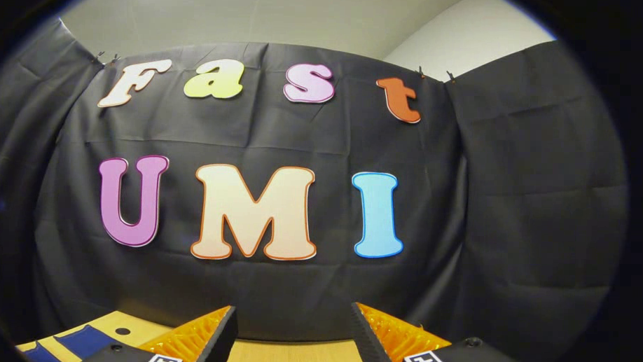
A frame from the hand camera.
Q: Let me know whether point (x=301, y=203) is farther from the camera than 0.28 metres.
A: yes
Q: Where along the depth axis is point (x=419, y=87), counting from the camera? (in meters) Roughly is fine. Number only.
A: 0.99
Q: the depth at point (x=282, y=276)? (in meters) Roughly is fine. Number only.
A: 0.58
Q: Compute the depth of point (x=278, y=147) in camera coordinates. (in meters) Roughly is fine. Number only.
A: 0.70
